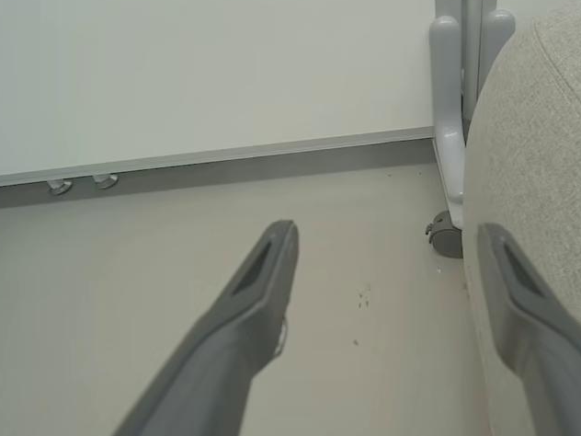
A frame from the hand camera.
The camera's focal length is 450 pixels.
- Camera distance of pixel [205, 276]?
- Pixel [205, 276] sits about 26.4 inches away.
- What is the distance between the camera and pixel [136, 150]?
- I'd estimate 30.6 inches.
- How far from the camera would you say pixel [134, 383] is?
- That's 22.3 inches.
- Compared with pixel [468, 384], is pixel [40, 287] farther from the camera? True or false?
- True.
- How far is pixel [504, 100] from me, looking through this camera?
- Somewhere near 10.9 inches.
- What's the depth of pixel [332, 123] in this frame?
- Pixel [332, 123] sits about 27.3 inches away.
- If I drew a straight line from pixel [134, 383] to pixel [332, 123], how long would it be?
- I get 17.5 inches.
